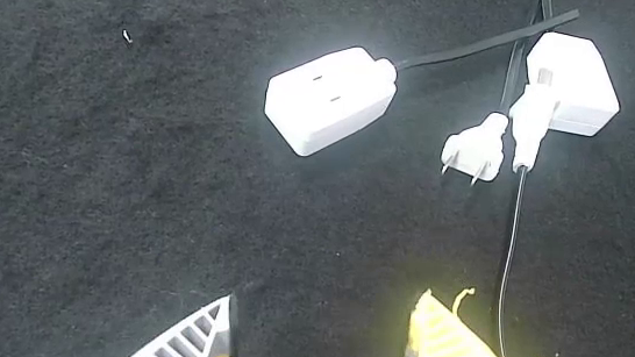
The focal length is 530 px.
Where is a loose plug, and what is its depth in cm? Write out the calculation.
Position in the image: (477, 151)
Edge pixels: (450, 136), (503, 154)
Size in pixels = √((503 - 450)² + (154 - 136)²) = 56 px
Actual size ≈ 2.4 cm
Distance from the camera = focal length · actual size / size in pixels = 530 · 2.4 / 56 = 22.7 cm
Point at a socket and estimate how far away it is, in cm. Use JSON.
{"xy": [329, 97], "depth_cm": 20.9}
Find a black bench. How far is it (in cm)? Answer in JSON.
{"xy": [81, 175], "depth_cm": 19.7}
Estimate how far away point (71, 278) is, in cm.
17.8
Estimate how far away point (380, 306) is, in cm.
19.5
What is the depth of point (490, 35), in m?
0.28
